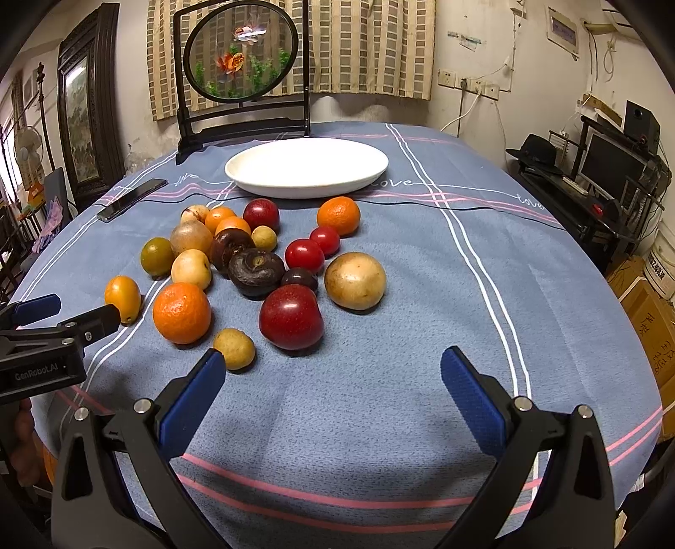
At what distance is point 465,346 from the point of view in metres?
0.162

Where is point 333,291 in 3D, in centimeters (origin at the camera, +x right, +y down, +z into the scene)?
(0.0, 1.1, 18.7)

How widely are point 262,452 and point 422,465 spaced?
0.284ft

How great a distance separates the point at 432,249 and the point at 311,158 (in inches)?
12.21

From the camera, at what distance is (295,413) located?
0.133 meters

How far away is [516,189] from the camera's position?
0.372 m

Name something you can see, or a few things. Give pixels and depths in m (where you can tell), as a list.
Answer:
- small yellow fruit [235,348]: 0.146 m
- dark red fruit [291,317]: 0.147 m
- framed round goldfish screen [241,63]: 0.449 m
- tan round fruit [355,280]: 0.180 m
- monitor [608,165]
- empty white oval plate [307,167]: 0.412 m

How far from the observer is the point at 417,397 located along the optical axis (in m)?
0.139

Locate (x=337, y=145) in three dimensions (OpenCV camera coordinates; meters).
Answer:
(0.007, -0.251, 0.455)

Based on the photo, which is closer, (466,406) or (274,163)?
(466,406)

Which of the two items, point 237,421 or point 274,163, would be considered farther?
point 274,163

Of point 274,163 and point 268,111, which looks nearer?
point 274,163

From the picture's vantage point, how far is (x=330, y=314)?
0.190m

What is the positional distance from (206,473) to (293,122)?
26.94 inches

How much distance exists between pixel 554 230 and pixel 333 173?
1.184 ft

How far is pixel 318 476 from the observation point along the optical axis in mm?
104

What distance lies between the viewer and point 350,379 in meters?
0.151

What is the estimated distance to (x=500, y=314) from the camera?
7.10 inches
